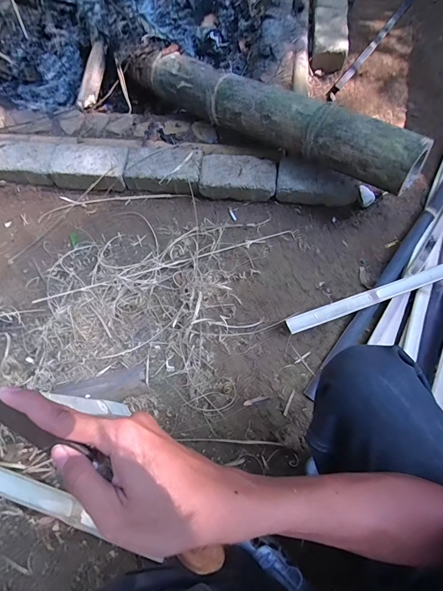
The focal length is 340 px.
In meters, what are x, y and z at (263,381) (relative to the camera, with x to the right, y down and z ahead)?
(0.095, 0.195, 0.770)

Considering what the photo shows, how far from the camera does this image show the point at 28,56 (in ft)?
4.070

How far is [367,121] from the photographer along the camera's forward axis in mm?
715

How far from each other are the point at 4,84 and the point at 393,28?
131.7cm

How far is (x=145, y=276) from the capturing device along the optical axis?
0.874 meters

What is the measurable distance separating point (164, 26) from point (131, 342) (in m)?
1.070

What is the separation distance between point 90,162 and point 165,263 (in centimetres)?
36.0

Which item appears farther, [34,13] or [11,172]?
[34,13]

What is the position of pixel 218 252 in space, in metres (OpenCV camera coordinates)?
(-0.007, -0.111, 0.894)

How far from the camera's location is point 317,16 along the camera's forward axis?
1.063m

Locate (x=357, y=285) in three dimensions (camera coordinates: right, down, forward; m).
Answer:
(0.338, -0.026, 0.843)

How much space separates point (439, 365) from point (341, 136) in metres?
0.543

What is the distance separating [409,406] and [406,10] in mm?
1459

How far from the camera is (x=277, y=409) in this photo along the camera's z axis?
2.432ft

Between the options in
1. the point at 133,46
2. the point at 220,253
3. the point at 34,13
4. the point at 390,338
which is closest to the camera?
the point at 390,338

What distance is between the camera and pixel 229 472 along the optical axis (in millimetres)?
241

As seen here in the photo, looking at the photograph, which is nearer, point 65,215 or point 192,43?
point 65,215

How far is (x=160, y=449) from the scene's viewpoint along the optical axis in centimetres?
22.6

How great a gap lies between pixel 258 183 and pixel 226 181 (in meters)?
0.082

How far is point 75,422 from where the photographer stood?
22.5 cm

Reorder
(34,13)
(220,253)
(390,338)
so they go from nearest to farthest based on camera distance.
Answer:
(390,338) → (220,253) → (34,13)

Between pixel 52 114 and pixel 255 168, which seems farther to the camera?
pixel 52 114

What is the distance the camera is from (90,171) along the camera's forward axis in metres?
0.936
